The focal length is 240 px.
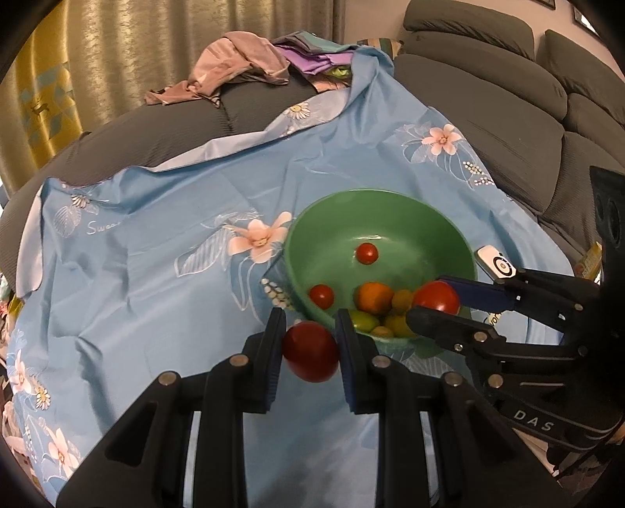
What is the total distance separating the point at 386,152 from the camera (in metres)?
0.568

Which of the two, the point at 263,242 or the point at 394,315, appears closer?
the point at 394,315

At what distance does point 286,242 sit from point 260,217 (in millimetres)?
152

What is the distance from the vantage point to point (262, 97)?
1.687 ft

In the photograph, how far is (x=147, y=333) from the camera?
24.3cm

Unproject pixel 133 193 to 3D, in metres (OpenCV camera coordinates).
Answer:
(-0.383, -0.131, 0.390)

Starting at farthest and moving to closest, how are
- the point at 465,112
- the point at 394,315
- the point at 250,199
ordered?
the point at 465,112, the point at 250,199, the point at 394,315

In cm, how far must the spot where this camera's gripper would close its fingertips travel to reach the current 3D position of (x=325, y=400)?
11.7

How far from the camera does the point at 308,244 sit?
28.4cm

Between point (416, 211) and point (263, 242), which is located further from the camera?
point (263, 242)

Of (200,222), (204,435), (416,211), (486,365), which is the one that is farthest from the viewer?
(200,222)

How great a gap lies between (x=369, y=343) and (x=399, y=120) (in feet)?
2.301

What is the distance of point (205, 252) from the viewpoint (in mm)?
300

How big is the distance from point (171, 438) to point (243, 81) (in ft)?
2.264

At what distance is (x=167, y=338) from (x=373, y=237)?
305 millimetres

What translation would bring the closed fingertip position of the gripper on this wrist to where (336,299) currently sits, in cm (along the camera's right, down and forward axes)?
(2.7, 1.7, 14.5)

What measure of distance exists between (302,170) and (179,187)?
0.283 metres

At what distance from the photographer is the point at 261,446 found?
169mm

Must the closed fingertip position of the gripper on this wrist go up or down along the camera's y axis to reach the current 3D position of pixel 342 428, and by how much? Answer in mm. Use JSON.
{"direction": "down", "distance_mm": 109}

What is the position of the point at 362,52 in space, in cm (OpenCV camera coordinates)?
(14.5, -59.6, 50.2)

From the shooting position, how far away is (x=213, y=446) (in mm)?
41

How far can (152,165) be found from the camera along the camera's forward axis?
41.8 centimetres

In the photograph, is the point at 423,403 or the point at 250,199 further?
the point at 250,199

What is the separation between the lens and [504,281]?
0.386 feet

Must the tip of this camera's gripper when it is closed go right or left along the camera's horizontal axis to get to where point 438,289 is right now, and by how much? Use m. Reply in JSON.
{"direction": "right", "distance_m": 0.076}

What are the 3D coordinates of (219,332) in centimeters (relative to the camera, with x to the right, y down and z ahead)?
(-10.9, 9.0, 25.3)
